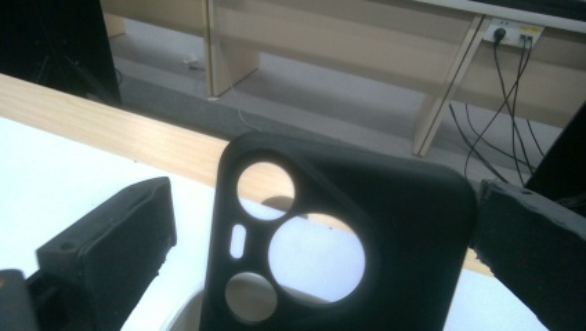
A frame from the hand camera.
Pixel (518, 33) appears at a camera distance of 110.1 centimeters.
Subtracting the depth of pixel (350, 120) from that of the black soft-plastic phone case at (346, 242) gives -147.1 centimeters.
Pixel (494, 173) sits 152.6 centimeters from the camera.
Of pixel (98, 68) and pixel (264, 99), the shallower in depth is pixel (98, 68).
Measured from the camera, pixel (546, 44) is 111.5 centimeters away.
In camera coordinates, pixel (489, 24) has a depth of 112.0 centimeters.
